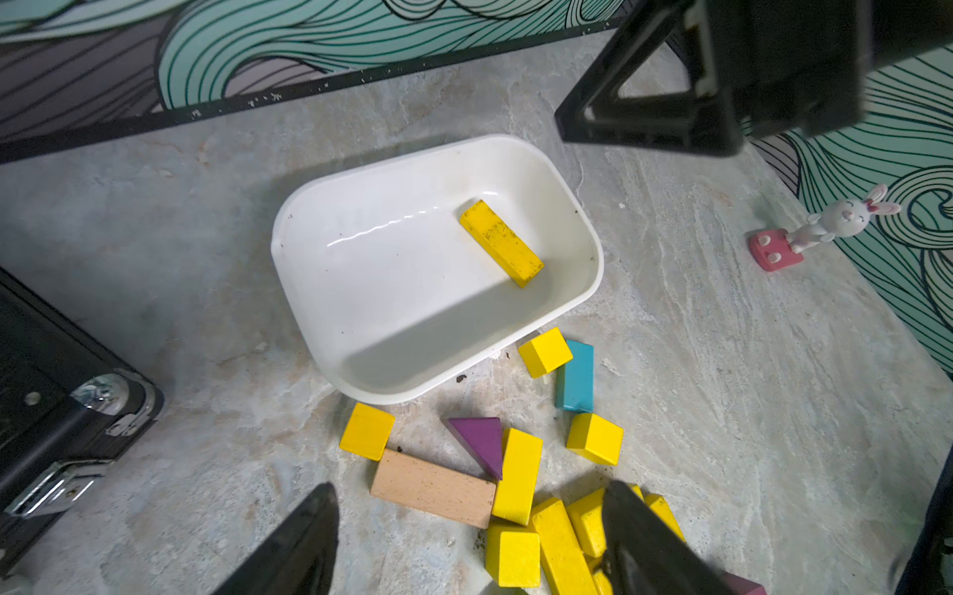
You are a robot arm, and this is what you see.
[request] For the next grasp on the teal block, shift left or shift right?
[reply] right
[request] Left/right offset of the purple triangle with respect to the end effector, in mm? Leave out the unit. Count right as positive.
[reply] 6
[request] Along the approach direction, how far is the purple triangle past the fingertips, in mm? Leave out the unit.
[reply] 119
